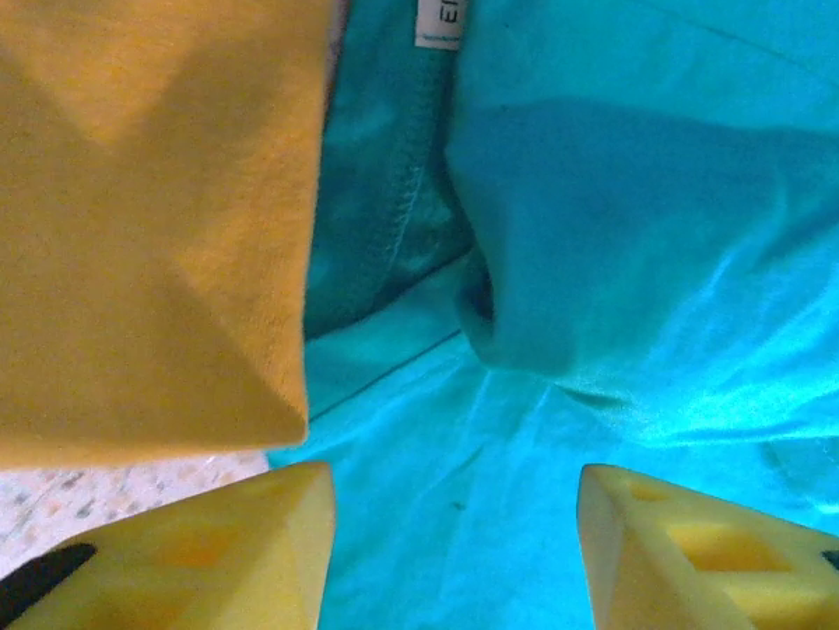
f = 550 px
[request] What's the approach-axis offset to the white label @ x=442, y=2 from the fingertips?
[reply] 6.3 centimeters forward.
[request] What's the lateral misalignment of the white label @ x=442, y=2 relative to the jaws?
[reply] Probably 0.3 centimeters left.
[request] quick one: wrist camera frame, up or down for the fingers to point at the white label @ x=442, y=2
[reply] Up in the wrist-cam view.
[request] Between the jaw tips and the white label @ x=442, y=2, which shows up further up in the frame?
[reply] In the frame, the white label @ x=442, y=2 appears further up.
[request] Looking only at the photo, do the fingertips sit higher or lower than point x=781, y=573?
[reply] In the photo, the fingertips appear higher than point x=781, y=573.
